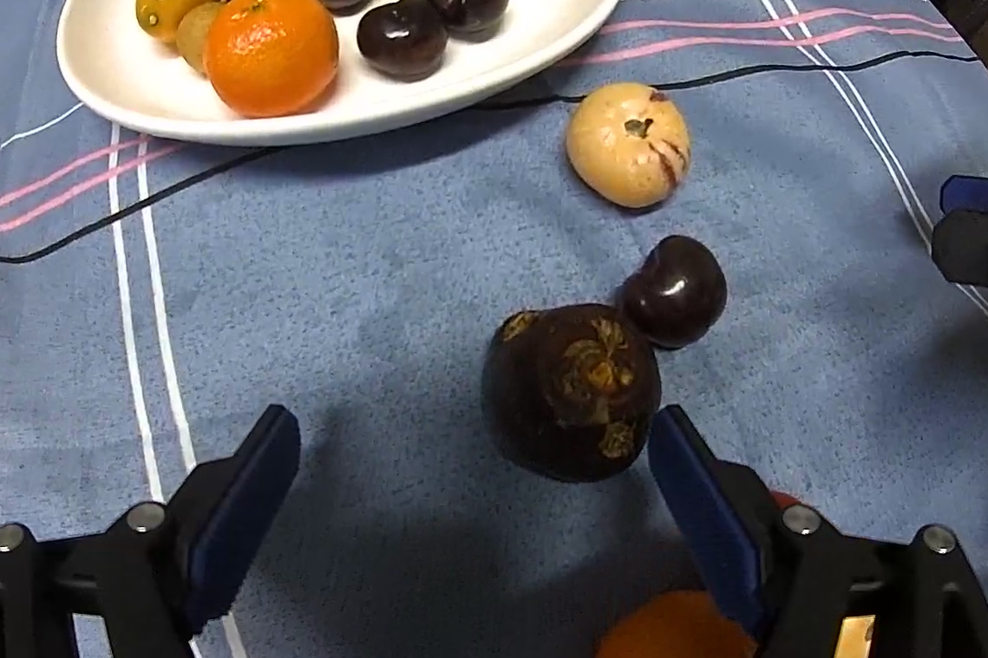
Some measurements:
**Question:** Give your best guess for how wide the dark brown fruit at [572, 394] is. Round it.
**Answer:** 5 centimeters

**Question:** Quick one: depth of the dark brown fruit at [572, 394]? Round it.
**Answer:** 12 centimeters

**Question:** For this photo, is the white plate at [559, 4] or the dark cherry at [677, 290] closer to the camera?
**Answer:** the dark cherry

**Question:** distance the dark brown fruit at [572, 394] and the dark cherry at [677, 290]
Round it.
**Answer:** 4 centimeters

